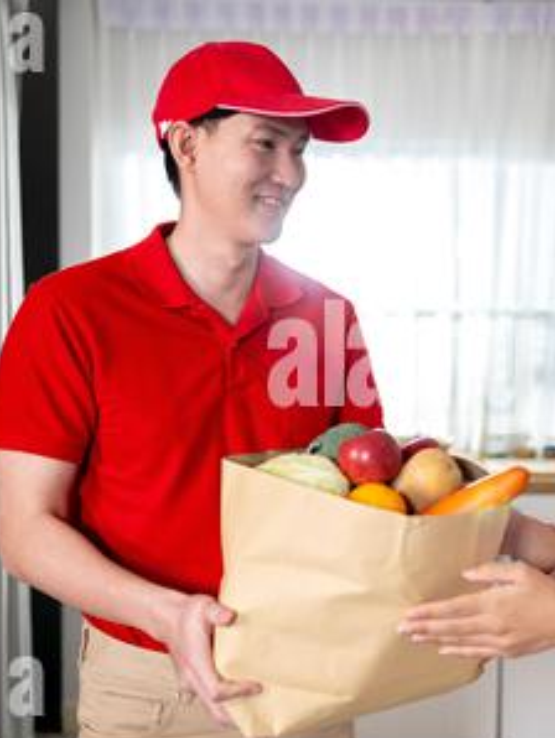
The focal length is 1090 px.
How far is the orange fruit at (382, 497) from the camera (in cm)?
83.5
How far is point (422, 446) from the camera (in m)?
0.970
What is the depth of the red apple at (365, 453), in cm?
86.6
